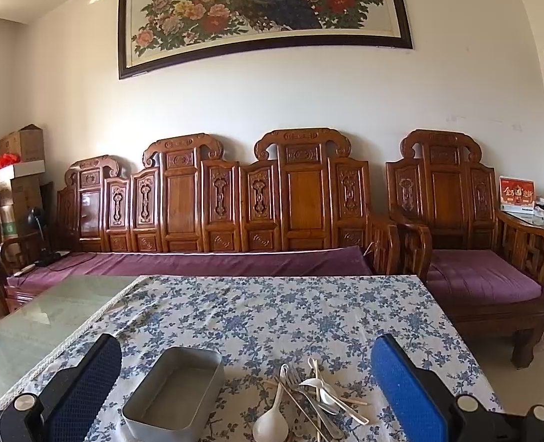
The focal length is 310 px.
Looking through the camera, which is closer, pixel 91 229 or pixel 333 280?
pixel 333 280

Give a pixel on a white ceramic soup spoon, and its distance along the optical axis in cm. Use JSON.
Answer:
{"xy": [272, 425], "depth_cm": 38.6}

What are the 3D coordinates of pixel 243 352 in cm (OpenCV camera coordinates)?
(-5.8, 28.2, 61.7)

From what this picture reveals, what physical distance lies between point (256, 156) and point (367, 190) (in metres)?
0.630

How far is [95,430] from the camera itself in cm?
36.7

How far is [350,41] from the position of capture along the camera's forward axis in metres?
1.502

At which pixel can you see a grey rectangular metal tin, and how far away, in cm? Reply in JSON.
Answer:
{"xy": [176, 398], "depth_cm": 47.1}

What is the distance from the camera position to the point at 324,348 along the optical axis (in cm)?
61.5

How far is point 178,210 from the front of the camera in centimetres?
174.3

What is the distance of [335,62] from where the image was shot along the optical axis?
5.113ft

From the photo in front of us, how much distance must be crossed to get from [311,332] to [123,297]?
1.950ft

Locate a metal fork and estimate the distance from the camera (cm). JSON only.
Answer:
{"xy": [291, 385], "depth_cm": 50.4}

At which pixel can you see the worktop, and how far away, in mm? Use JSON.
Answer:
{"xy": [373, 316], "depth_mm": 735}

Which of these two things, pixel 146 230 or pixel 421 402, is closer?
pixel 421 402

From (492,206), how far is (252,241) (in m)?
1.434

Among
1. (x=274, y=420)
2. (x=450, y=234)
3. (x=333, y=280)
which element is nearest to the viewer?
(x=274, y=420)

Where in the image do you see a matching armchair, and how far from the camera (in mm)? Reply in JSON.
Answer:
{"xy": [463, 226], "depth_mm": 1486}

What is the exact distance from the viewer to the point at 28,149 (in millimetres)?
1745

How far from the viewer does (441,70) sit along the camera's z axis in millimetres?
1456

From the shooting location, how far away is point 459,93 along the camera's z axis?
1464mm

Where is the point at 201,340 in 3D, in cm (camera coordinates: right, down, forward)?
(-16.1, 27.6, 66.1)

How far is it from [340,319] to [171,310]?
464 millimetres
